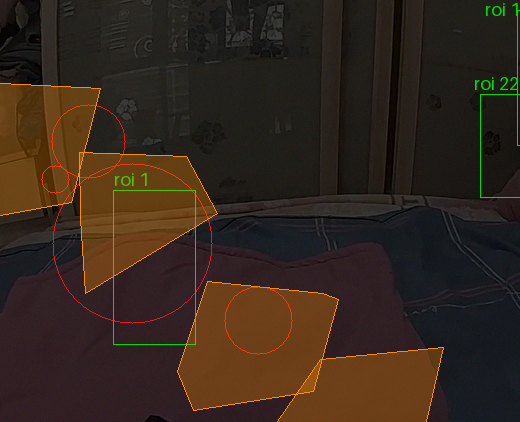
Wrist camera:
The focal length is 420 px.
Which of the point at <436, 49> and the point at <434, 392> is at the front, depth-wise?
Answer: the point at <434, 392>
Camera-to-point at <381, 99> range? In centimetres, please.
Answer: about 111.3 centimetres
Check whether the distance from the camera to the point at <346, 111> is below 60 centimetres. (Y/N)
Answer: N
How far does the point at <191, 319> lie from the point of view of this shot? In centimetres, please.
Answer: about 45.3 centimetres
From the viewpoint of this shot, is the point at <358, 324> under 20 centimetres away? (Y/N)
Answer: N
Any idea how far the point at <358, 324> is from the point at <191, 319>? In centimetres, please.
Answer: about 19.0 centimetres
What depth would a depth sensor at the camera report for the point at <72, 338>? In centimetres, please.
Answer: about 44.2 centimetres
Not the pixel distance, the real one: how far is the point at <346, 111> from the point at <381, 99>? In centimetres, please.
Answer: about 10.6 centimetres
